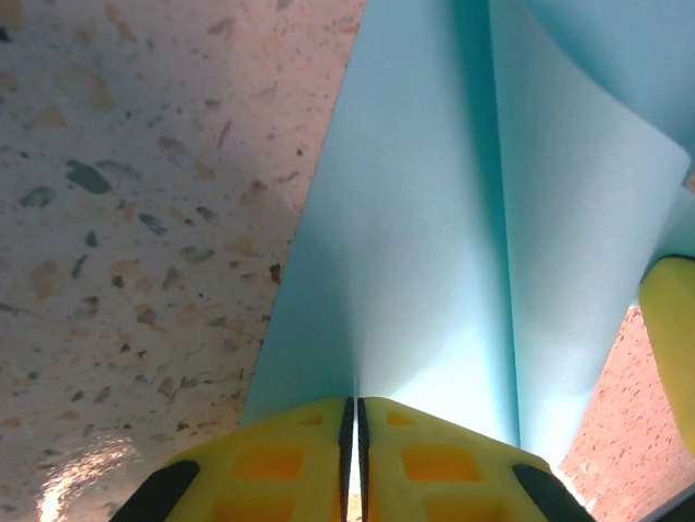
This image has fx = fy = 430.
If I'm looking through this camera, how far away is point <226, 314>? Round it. 0.07 m
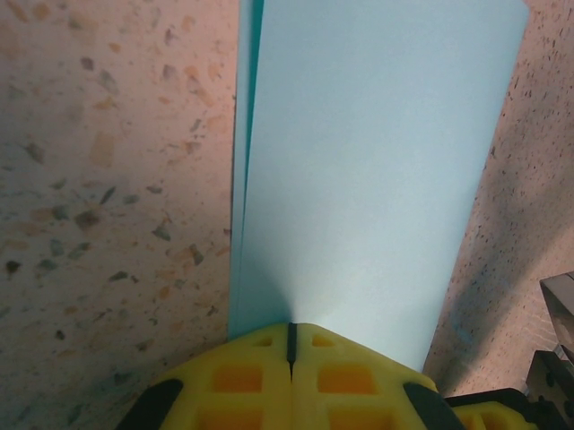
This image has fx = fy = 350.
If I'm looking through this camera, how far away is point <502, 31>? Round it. 0.12 m
